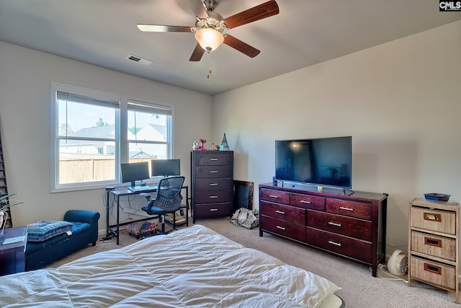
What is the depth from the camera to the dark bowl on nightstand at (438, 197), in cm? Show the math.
Edges: (423, 196), (449, 198)
Actual span across the line of sight: about 26.6 cm
Apparent span = sqrt((449 - 423)^2 + (198 - 196)^2) = 26 px
Focal length: about 210 px
Depth = focal length * actual span / apparent span = 210 * 26.6 / 26 = 214.8 cm
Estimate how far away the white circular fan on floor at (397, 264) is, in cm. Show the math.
Edges: (397, 249), (397, 276)
Actual span across the line of sight: about 30.4 cm
Apparent span = 276 - 249 = 27 px
Depth = focal length * actual span / apparent span = 210 * 30.4 / 27 = 236.4 cm
